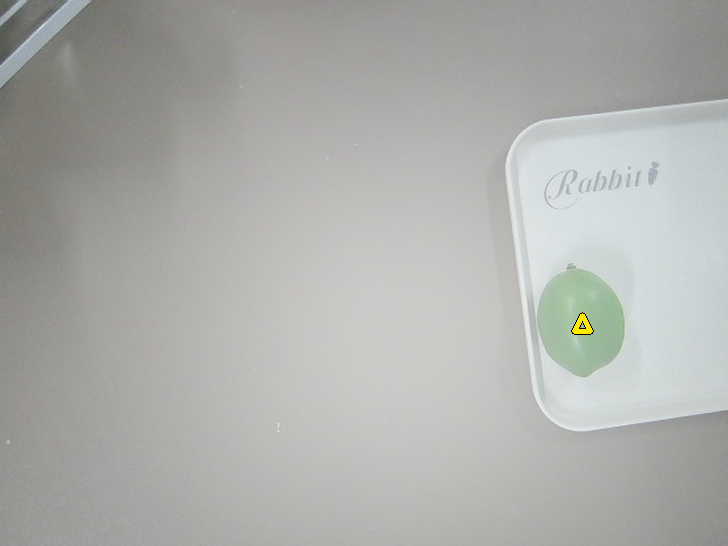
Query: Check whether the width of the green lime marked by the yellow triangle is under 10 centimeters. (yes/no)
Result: yes
